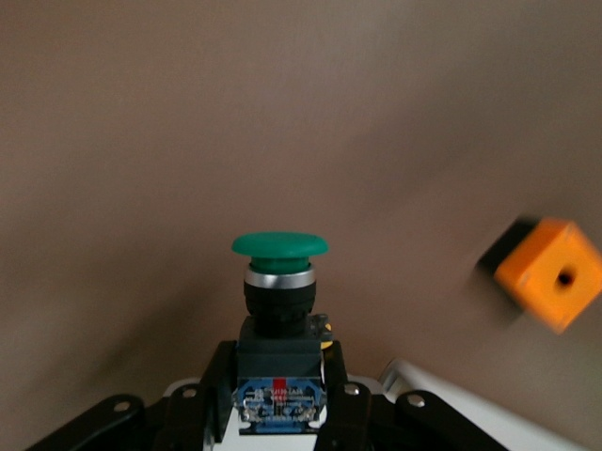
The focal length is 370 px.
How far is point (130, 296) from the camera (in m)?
0.341
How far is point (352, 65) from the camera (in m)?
0.341
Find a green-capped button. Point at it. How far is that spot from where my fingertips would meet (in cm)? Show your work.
Where the fingertips would meet: at (279, 359), depth ≈ 16.4 cm
Green-capped button: at (277, 253), depth ≈ 13.4 cm
Forward = object depth - fingertip depth = 13.4 - 16.4 = -3.0 cm
Right of the fingertips ≈ 0.1 cm
Down from the fingertips ≈ -5.0 cm
Straight-line distance = sqrt(forward^2 + right^2 + down^2) = sqrt((-3.0)^2 + 0.1^2 + (-5.0)^2) = 5.8 cm
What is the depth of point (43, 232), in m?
0.320
